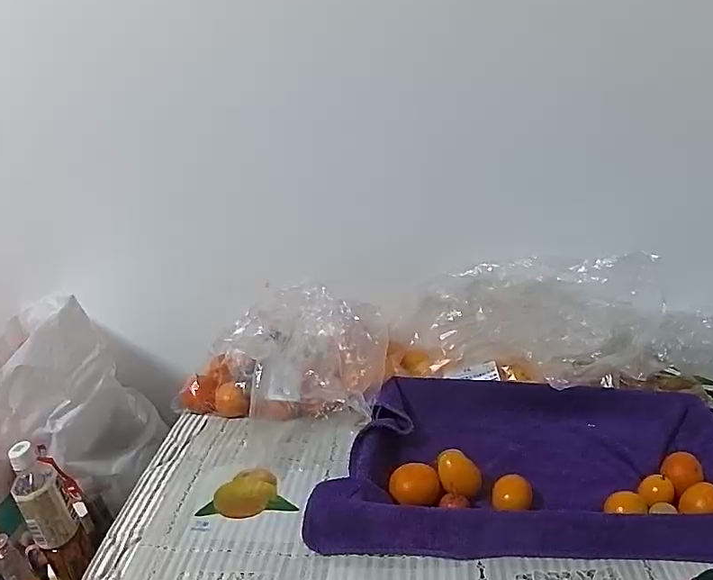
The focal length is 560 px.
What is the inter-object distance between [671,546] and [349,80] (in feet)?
1.810

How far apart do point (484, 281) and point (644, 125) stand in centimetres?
26.1

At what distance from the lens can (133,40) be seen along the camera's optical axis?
60.2cm

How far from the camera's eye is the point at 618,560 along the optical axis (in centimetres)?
32.8

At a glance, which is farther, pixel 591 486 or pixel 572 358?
pixel 572 358

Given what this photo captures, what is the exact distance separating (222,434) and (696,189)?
0.594 m

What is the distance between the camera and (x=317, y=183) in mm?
630

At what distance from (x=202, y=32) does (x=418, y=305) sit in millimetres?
424

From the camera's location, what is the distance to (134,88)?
62.2 cm

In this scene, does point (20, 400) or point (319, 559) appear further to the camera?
point (20, 400)

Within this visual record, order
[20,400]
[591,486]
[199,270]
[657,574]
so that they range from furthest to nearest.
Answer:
[199,270] → [20,400] → [591,486] → [657,574]

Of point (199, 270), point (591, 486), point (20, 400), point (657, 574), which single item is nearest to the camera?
point (657, 574)

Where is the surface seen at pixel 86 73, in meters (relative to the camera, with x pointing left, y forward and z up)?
(0.357, 0.620, 0.297)

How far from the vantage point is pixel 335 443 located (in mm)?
511

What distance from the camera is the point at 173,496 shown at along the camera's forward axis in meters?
0.446

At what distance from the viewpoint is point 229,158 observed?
0.634 metres

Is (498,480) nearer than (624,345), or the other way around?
(498,480)

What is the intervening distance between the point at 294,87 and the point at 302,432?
1.231 feet

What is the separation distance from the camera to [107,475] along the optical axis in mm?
595

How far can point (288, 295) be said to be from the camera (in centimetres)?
60.6

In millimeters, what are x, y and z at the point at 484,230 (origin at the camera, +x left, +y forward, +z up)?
(-141, 617, 70)

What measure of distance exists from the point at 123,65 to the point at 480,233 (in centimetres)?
49.2

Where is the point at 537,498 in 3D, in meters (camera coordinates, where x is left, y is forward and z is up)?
(-0.143, 0.403, -0.166)
